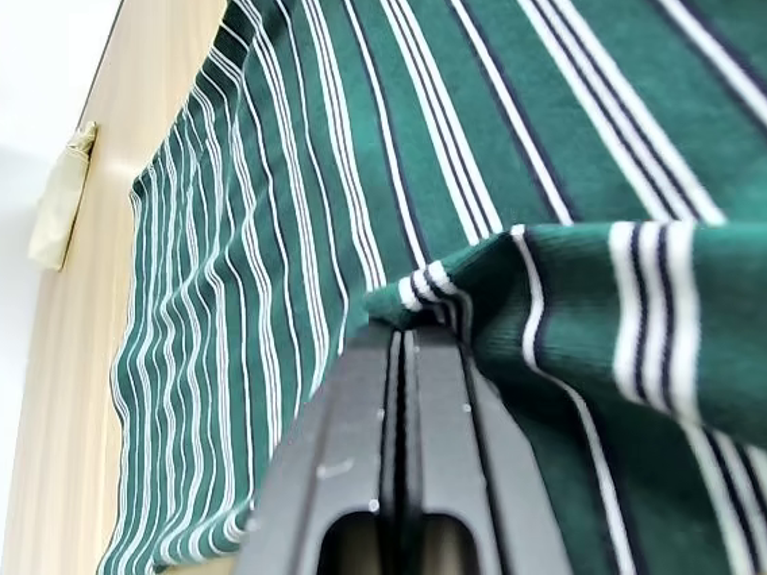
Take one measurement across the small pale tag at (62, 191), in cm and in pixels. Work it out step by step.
Actual size ≈ 20.2 cm
Opposite edges: (42, 266), (78, 132)
Size in pixels = √((78 - 42)² + (266 - 132)²) = 139 px
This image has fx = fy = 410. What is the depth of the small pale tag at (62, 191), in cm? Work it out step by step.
Distance = focal length · actual size / size in pixels = 410 · 20.2 / 139 = 59.6 cm
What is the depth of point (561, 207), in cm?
10.0
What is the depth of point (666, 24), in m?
0.091
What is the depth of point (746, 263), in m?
0.052
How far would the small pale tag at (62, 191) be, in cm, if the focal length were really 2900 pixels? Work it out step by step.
Distance = focal length · actual size / size in pixels = 2900 · 20.2 / 139 = 421.4 cm
